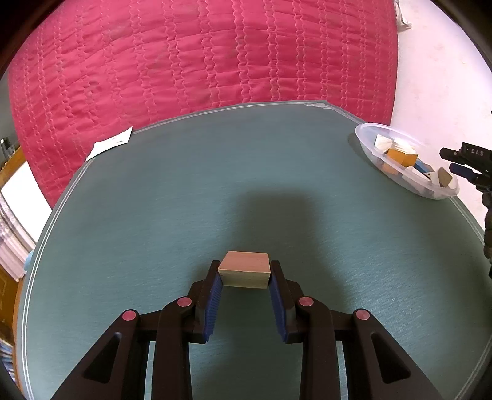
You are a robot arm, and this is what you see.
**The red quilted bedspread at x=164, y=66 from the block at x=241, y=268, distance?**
Approx. 58.7 centimetres

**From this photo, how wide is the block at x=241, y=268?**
Approx. 3.0 centimetres

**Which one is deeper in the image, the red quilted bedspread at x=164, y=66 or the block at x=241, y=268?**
The red quilted bedspread

